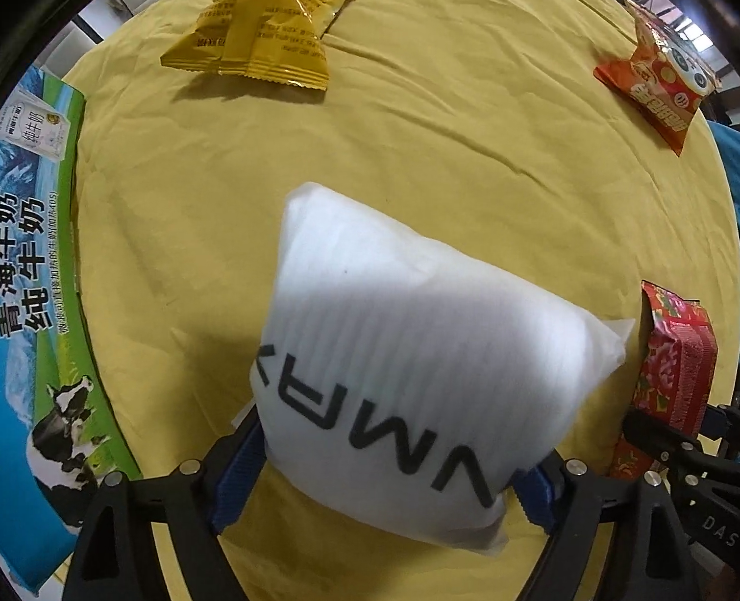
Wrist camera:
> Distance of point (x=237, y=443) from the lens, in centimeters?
7.6 cm.
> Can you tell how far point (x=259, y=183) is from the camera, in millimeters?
96 mm.
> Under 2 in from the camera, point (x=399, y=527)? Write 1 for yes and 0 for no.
0
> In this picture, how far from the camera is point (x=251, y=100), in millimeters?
95 mm.
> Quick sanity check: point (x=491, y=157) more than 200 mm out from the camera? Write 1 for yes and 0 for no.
0
